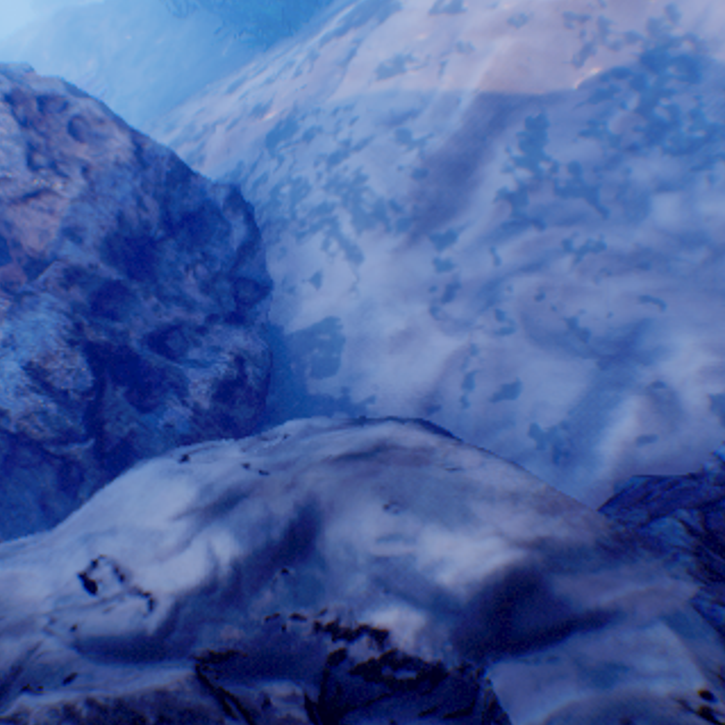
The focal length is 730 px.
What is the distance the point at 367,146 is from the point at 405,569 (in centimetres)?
502

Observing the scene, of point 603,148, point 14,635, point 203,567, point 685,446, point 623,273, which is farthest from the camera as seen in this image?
point 603,148

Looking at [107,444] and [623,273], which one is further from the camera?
[623,273]

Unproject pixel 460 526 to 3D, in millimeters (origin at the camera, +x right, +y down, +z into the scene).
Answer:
(431, 764, 3484)

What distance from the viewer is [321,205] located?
7135mm

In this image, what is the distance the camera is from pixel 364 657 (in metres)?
3.21

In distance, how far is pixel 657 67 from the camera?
23.3ft

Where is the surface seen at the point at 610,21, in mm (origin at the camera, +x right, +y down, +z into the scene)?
(2274, -3221, 7352)

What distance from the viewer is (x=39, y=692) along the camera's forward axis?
237 cm

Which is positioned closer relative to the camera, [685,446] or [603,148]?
[685,446]

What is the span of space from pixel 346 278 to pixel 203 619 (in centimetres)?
391

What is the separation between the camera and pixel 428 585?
3.28 m

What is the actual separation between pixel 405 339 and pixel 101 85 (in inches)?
580

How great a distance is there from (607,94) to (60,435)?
564 cm

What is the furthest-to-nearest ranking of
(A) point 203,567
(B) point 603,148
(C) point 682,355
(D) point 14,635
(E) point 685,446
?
(B) point 603,148 → (C) point 682,355 → (E) point 685,446 → (A) point 203,567 → (D) point 14,635

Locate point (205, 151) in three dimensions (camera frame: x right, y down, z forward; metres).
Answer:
(-2.06, -2.73, 9.24)

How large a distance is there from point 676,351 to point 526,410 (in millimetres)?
1165

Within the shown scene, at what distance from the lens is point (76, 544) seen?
3569 mm

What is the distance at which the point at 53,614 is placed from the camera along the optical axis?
3080 millimetres

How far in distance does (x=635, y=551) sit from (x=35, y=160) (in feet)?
18.8

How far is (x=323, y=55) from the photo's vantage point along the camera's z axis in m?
8.83

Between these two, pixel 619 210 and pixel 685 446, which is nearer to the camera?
pixel 685 446

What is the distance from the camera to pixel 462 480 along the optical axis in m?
3.81
